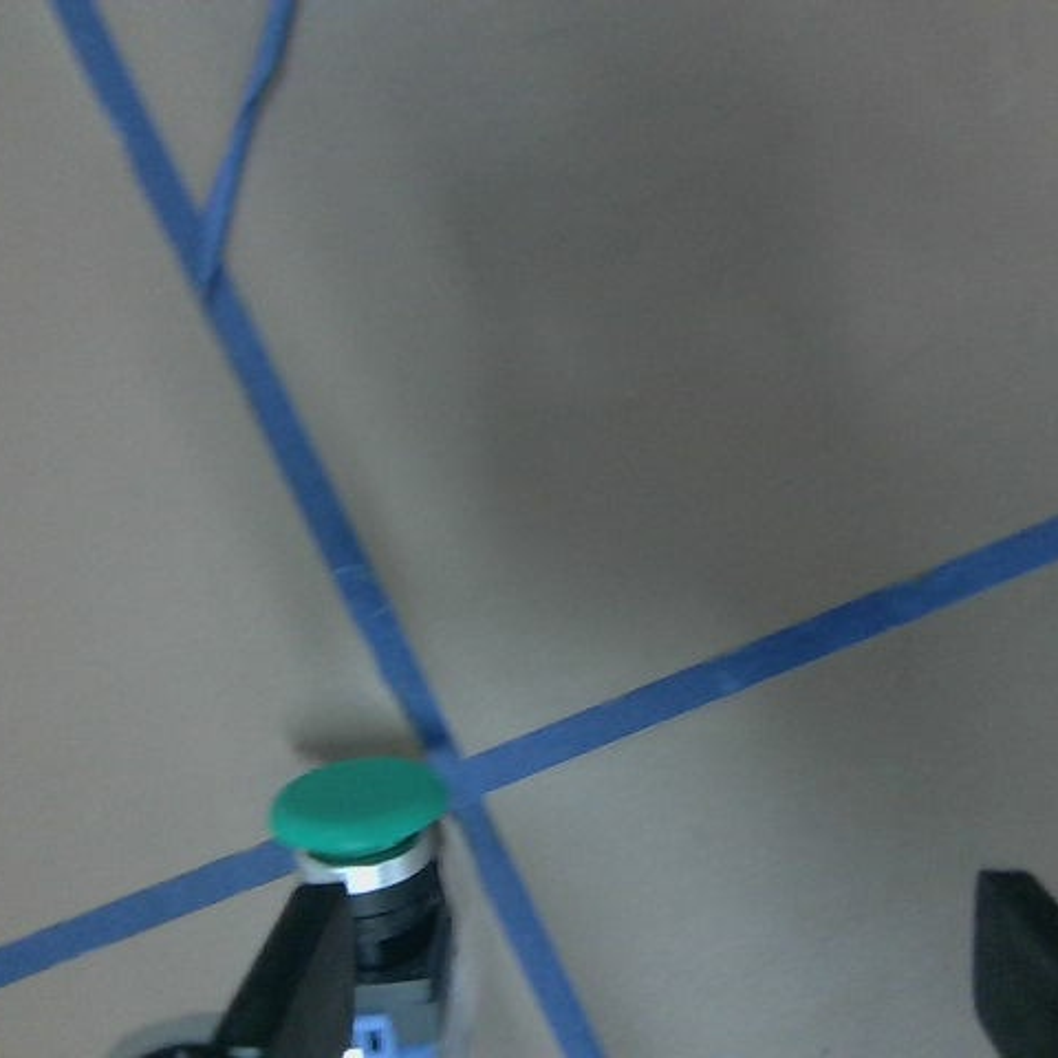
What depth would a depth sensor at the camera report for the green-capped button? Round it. ~9 in
